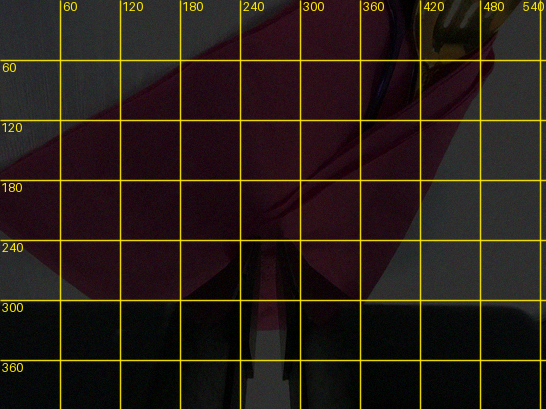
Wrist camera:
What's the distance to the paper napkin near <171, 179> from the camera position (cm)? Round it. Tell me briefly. In camera coordinates, the paper napkin near <171, 179> has a depth of 12 cm.
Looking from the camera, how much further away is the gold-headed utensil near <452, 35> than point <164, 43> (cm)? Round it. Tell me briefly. Behind point <164, 43>, at a greater camera distance, sits the gold-headed utensil near <452, 35>, by 3 cm.
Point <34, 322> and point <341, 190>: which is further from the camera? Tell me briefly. When point <34, 322> and point <341, 190> are compared by camera distance, the farther is point <341, 190>.
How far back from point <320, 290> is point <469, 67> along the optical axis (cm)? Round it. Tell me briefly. Seen from the camera, point <469, 67> lies further off than point <320, 290> by about 5 cm.
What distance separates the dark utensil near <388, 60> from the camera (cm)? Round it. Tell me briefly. The dark utensil near <388, 60> appears at a camera distance of 13 cm.
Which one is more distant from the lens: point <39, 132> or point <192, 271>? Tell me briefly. As for point <39, 132> and point <192, 271>, the farther away is point <192, 271>.
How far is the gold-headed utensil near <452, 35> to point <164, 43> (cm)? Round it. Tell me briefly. As the crow flies, the gold-headed utensil near <452, 35> to point <164, 43> is 10 cm.
